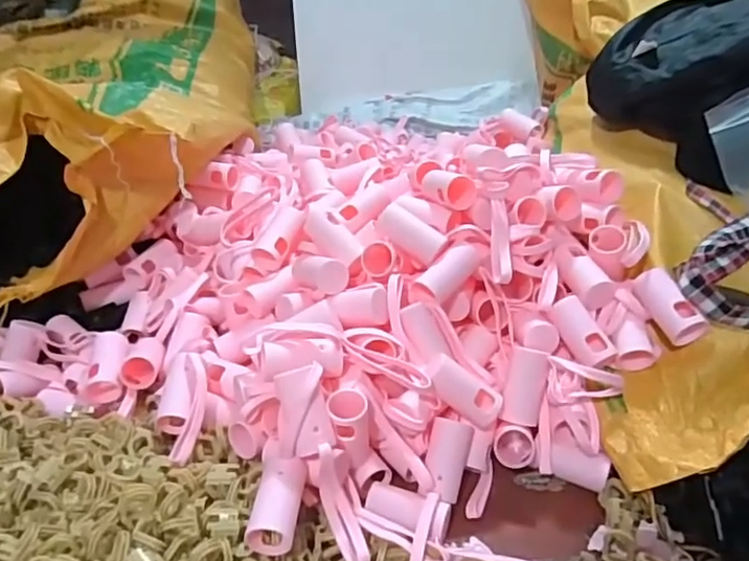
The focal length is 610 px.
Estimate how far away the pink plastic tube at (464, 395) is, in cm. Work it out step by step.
Edge pixels: (428, 364), (498, 415)
Real span ≈ 7.0 cm
Apparent span = √((498 - 428)² + (415 - 364)²) = 87 px
Distance from the camera = focal length · real span / apparent span = 610 · 7.0 / 87 = 49.1 cm
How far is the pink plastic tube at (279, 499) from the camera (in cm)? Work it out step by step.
Edge pixels: (285, 457), (265, 555)
Real span ≈ 7.0 cm
Apparent span = √((285 - 265)² + (555 - 457)²) = 100 px
Distance from the camera = focal length · real span / apparent span = 610 · 7.0 / 100 = 42.7 cm
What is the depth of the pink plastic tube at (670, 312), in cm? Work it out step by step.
Edge pixels: (642, 272), (696, 339)
Real span ≈ 7.1 cm
Apparent span = √((696 - 642)² + (339 - 272)²) = 86 px
Distance from the camera = focal length · real span / apparent span = 610 · 7.1 / 86 = 50.4 cm
